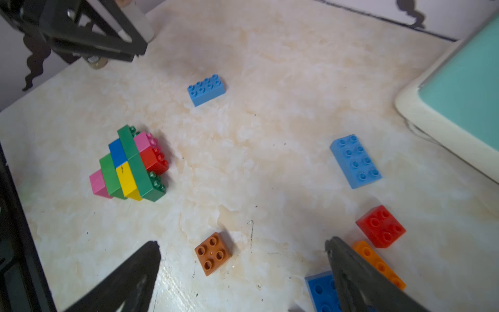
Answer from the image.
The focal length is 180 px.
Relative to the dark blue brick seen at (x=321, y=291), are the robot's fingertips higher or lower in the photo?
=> Higher
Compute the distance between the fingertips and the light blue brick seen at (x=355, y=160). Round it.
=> Approx. 20 centimetres
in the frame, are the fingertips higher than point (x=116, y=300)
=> Yes
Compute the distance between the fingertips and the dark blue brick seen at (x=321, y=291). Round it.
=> Approx. 14 centimetres
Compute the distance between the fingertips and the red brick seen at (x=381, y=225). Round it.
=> Approx. 19 centimetres
